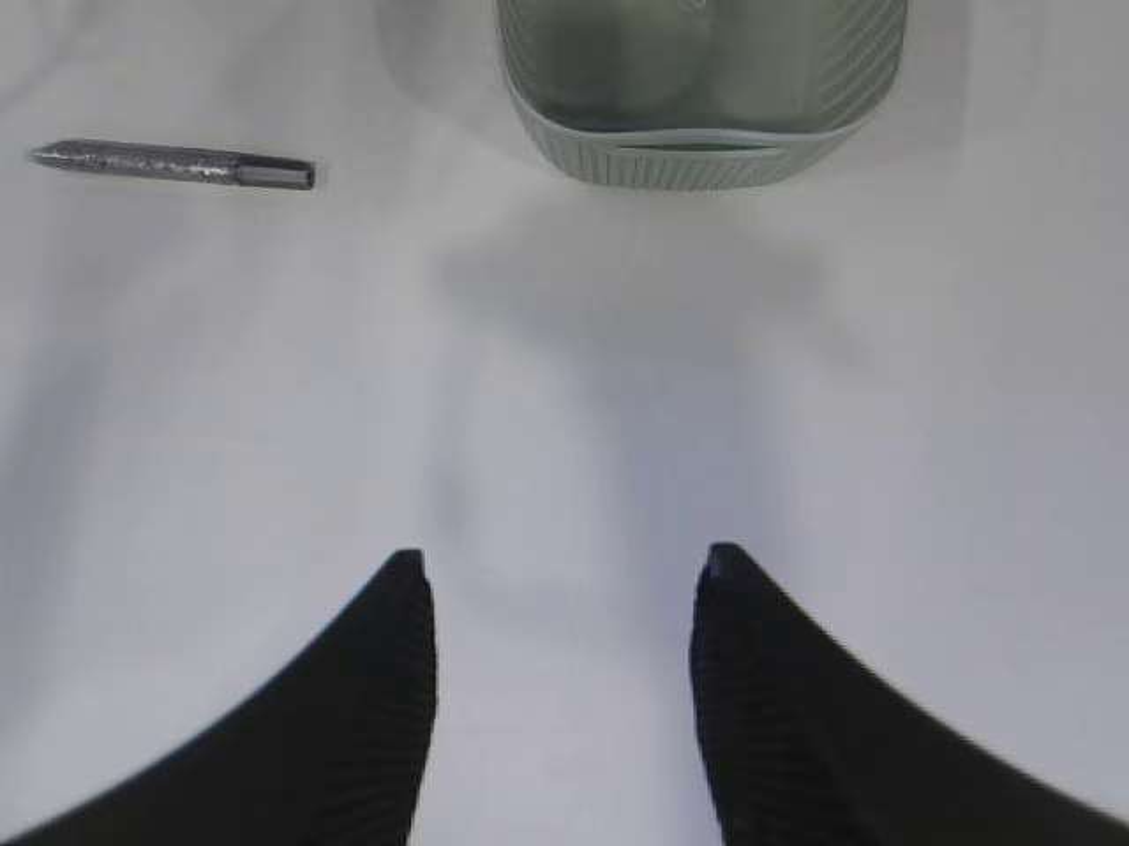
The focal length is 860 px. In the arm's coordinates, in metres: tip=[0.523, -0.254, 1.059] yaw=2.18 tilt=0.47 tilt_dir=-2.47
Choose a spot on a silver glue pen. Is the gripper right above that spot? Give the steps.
Silver glue pen: pixel (76, 154)
Going straight down, the gripper lands at: (568, 468)
Error right in the image ~ -0.225 m
Error up in the image ~ 0.147 m
Image right, in the arm's axes = (cos(yaw), sin(yaw)) = (cos(2.18), sin(2.18)) = (-0.572, 0.820)
Image up, in the arm's axes = (-sin(yaw), cos(yaw)) = (-0.820, -0.572)
Move = error right * image right + error up * image up = -0.225 * (-0.572, 0.820) + 0.147 * (-0.820, -0.572) = (0.008, -0.269) m
Target = tip + move = (0.523, -0.254) + (0.008, -0.269) = (0.531, -0.523) m
Length of the move = sqrt(0.008**2 + (-0.269)**2) = 0.269 m
Lined up (within 0.02 m)? 0.269 >= 0.02, so no
